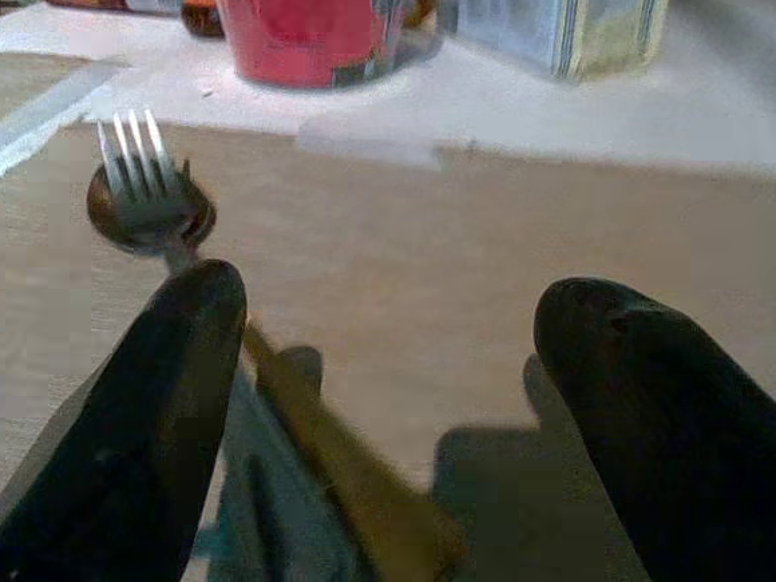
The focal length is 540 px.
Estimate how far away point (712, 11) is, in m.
0.354
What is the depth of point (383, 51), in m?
0.308
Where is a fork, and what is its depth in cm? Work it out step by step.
Location: (153, 208)
Edges: (114, 206), (179, 178)
Size in the image = √((179 − 114)² + (206 − 178)²) = 71 px
Real size ≈ 2.6 cm
Depth = focal length × real size / size in the image = 540 × 2.6 / 71 = 19.8 cm
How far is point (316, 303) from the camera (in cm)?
16.5
